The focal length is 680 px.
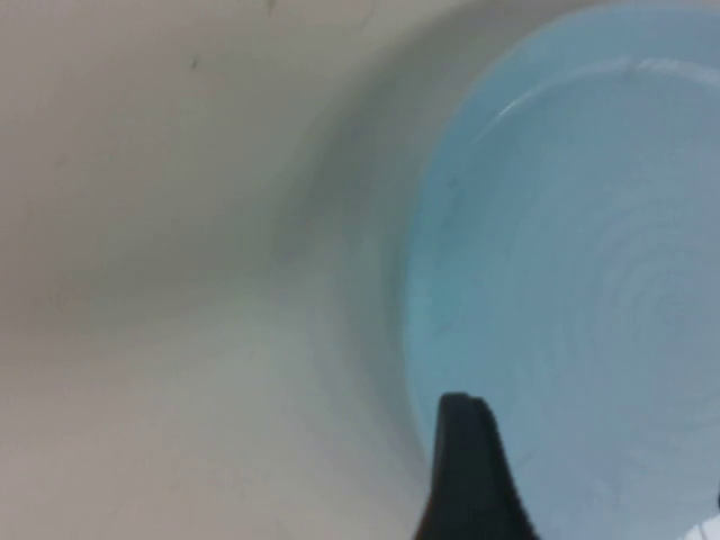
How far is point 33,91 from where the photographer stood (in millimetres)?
192

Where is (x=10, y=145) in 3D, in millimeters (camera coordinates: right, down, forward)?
(-97, -36, 190)

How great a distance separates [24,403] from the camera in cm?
18.4

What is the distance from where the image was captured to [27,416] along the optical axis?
0.601 feet

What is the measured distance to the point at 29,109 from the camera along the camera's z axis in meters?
0.19

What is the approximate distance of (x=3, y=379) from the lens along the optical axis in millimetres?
184

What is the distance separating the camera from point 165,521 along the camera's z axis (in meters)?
0.19

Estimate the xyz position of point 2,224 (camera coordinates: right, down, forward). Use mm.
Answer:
(-98, -14, 188)

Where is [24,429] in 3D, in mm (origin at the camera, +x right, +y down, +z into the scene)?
(-89, 40, 183)

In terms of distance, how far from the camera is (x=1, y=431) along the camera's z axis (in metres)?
0.18

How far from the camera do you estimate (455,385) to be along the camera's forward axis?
0.668 ft

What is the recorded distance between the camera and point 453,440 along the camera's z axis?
0.304 feet

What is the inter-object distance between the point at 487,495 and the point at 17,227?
6.22 inches
